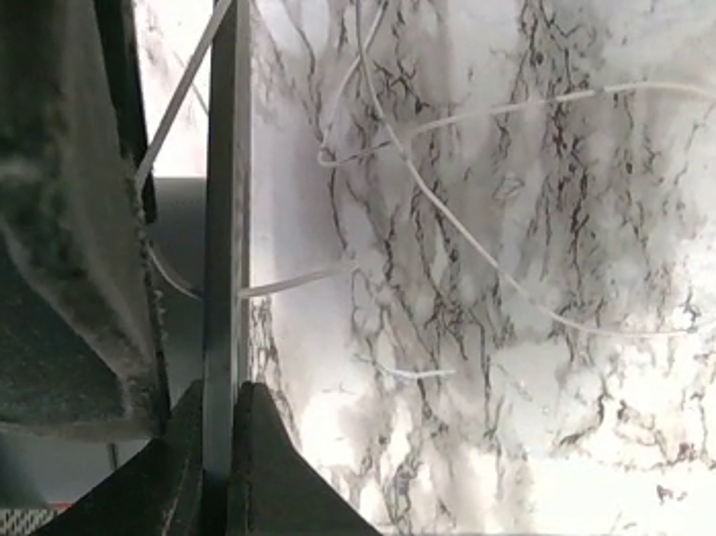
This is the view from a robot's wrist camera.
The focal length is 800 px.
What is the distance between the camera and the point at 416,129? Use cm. 29.4 centimeters
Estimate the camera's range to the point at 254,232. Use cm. 34.3 centimeters
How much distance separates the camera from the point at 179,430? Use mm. 111 millimeters
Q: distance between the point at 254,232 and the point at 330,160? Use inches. 2.0 inches
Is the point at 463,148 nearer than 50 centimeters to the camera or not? Yes
